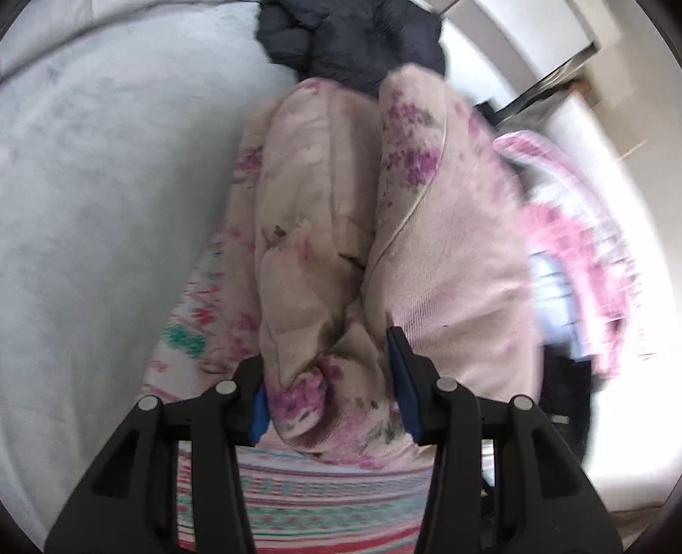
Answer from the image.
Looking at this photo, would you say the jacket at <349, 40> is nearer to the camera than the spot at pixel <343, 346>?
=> no
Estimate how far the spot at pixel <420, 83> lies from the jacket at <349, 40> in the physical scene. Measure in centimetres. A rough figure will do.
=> Estimated: 31 cm.
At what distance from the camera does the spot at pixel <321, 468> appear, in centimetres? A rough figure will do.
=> Somewhere near 17 cm.
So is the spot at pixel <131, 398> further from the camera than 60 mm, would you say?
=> yes
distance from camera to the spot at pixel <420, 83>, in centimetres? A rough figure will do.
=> Looks like 14 cm.
